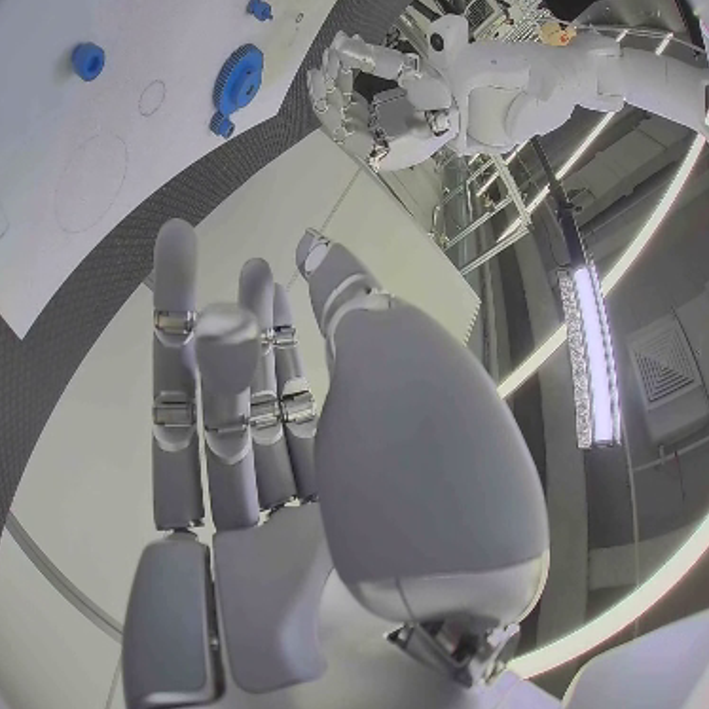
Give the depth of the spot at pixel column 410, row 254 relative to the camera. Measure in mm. 1128 millimeters
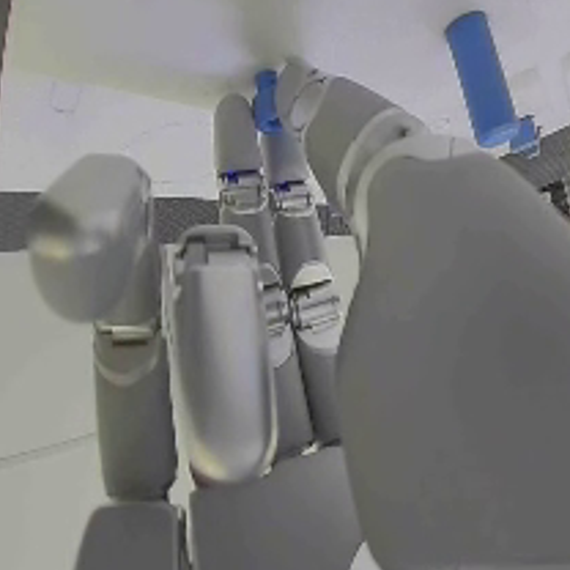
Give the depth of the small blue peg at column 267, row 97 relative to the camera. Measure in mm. 119 millimeters
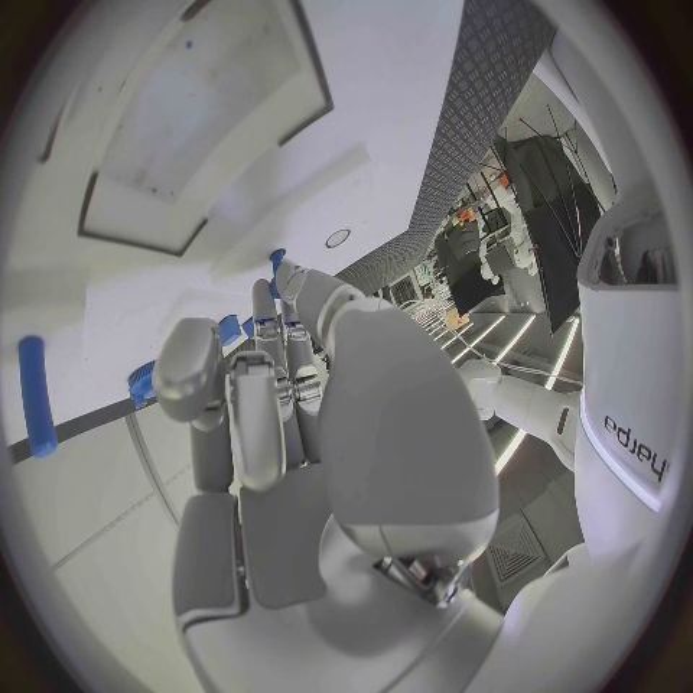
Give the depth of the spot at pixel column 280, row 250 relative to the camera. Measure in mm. 118 millimeters
